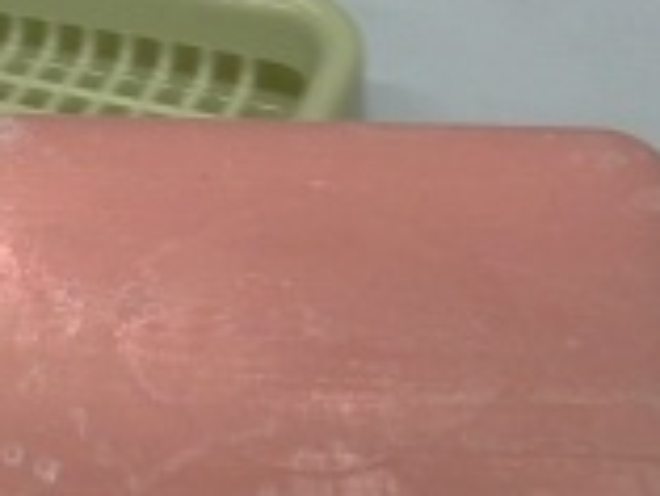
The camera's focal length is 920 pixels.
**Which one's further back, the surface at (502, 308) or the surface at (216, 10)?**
The surface at (216, 10).

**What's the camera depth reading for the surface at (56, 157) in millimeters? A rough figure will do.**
84 millimeters.

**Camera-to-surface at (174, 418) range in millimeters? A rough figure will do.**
70 millimeters.

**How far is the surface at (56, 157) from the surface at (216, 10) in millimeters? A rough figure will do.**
118 millimeters.

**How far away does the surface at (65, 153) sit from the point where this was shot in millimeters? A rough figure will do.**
84 millimeters.

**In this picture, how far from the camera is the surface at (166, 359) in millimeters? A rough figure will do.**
73 millimeters.

